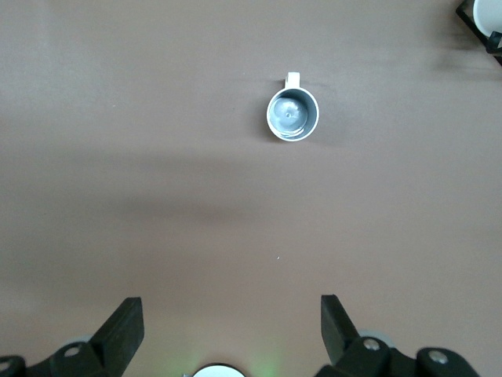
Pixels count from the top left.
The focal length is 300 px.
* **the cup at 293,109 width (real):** 0.092 metres.
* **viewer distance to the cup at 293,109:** 0.564 metres.
